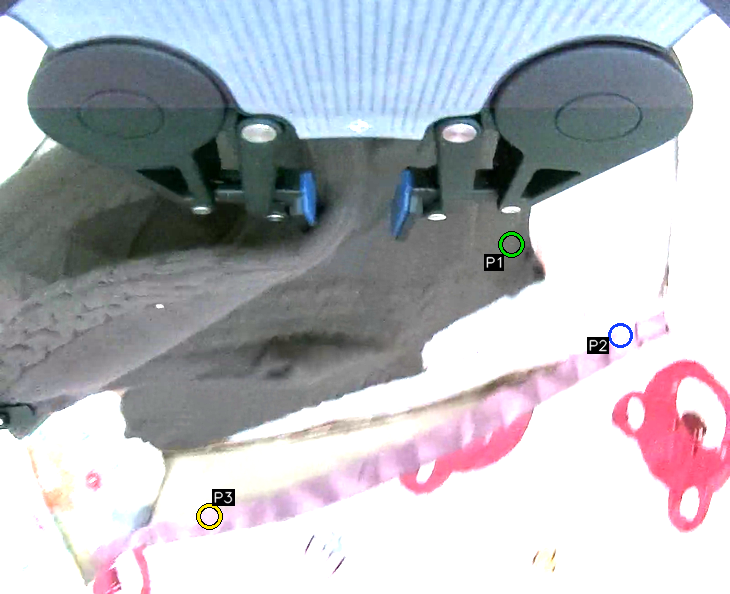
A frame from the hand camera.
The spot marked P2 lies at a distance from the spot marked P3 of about 672 mm.
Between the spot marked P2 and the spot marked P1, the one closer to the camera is the spot marked P1.
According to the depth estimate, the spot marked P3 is 433 mm from the camera.
